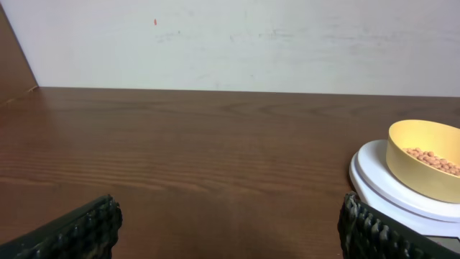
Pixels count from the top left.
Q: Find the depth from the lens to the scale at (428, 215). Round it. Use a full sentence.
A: The distance from the camera to the scale at (428, 215) is 10 inches.
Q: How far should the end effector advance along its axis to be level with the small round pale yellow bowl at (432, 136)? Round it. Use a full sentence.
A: The along-axis distance from the fingertips to the small round pale yellow bowl at (432, 136) works out to 8 inches.
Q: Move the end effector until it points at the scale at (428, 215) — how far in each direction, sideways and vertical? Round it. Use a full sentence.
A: Aligning the claw with the scale at (428, 215) in the end effector's frame takes 9 inches right and 5 inches down.
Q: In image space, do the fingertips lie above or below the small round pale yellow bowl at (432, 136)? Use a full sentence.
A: The fingertips appear below the small round pale yellow bowl at (432, 136) in the photo.
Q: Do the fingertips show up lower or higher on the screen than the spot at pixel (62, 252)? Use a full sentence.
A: In the picture, the fingertips appear higher than the spot at pixel (62, 252).
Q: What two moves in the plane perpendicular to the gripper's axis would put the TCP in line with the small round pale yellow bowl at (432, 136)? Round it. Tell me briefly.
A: Shift 11 inches right and 3 inches down.
